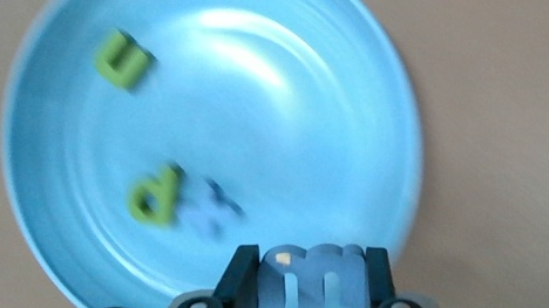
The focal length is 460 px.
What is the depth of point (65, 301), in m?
0.25
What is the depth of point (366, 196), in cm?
21.8
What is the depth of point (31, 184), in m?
0.22
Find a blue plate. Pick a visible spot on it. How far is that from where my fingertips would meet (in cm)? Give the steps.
Where the fingertips would meet: at (310, 289), depth ≈ 16.4 cm
Blue plate: at (271, 91), depth ≈ 22.9 cm
Forward = object depth - fingertip depth = 22.9 - 16.4 = 6.5 cm
Right of the fingertips ≈ -2.4 cm
Down from the fingertips ≈ -7.5 cm
Total distance = sqrt(forward^2 + right^2 + down^2) = sqrt(6.5^2 + (-2.4)^2 + (-7.5)^2) = 10.2 cm
